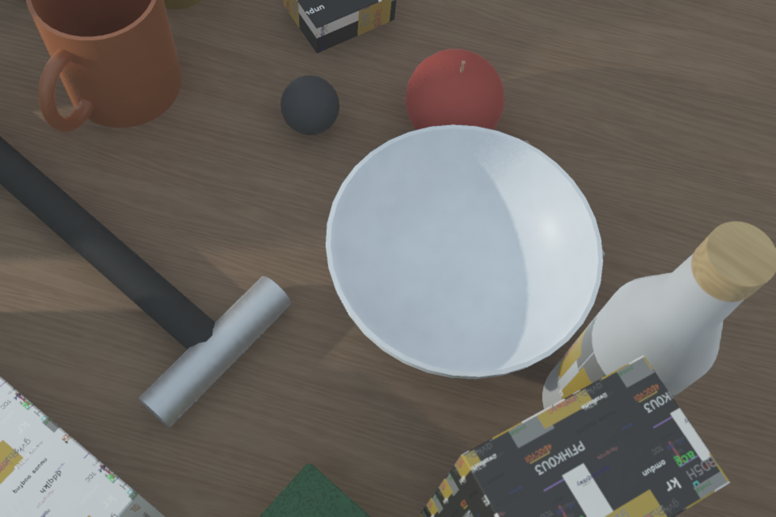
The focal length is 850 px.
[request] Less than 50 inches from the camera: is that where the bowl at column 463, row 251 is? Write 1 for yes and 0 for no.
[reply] 1
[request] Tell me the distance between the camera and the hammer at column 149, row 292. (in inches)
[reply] 21.6
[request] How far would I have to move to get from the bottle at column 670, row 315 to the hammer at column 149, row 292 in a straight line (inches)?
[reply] 12.7
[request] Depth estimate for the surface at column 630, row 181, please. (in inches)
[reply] 25.1
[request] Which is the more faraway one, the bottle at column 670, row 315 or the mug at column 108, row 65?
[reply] mug
